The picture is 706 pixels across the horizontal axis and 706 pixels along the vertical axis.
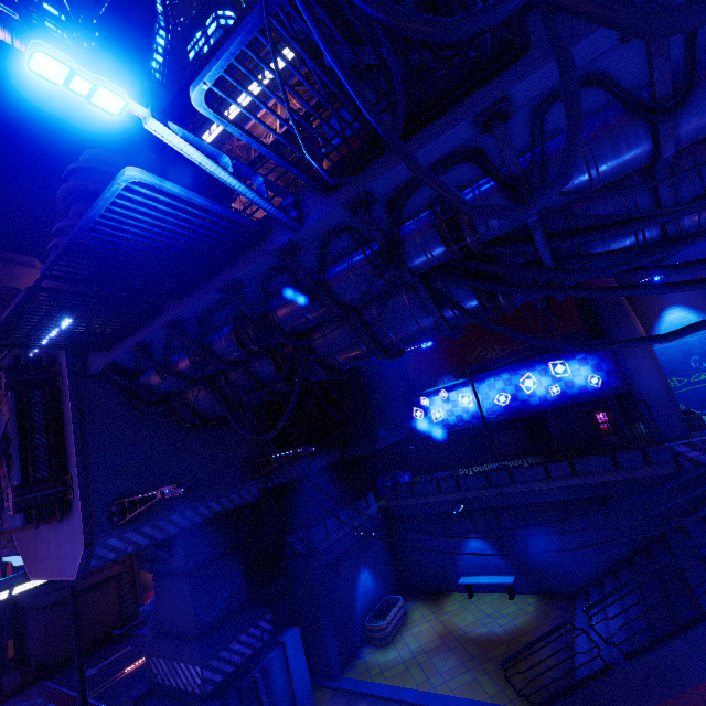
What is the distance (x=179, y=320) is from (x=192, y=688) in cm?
1087

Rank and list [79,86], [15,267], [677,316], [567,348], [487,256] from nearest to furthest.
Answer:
[79,86] → [567,348] → [487,256] → [677,316] → [15,267]

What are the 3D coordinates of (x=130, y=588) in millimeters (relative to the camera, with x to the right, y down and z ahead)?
(-15870, 16815, 25203)

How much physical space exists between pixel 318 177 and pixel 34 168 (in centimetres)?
8620

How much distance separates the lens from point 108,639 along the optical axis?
75.3 feet

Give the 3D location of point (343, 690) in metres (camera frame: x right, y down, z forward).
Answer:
(-0.34, 12.12, 12.70)

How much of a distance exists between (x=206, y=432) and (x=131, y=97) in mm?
10125

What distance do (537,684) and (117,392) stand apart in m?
15.2

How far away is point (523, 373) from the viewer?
2152cm

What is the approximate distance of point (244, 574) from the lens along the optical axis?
45.0 ft

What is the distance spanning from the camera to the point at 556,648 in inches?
471

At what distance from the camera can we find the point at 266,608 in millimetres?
12359

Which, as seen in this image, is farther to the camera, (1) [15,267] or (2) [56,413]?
(1) [15,267]

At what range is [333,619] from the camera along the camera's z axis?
14102mm

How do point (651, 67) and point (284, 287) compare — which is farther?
point (284, 287)

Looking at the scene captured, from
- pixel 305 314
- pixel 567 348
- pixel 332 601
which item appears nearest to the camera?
pixel 567 348

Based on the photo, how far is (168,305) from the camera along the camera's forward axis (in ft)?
24.7

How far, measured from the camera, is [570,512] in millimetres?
14594

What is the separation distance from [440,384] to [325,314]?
19.4 metres

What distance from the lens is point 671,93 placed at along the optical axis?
12.3ft

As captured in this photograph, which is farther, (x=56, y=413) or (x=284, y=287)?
(x=56, y=413)

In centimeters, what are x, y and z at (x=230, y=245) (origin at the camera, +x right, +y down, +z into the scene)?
(-226, -198, 649)

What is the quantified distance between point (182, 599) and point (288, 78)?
38356 mm
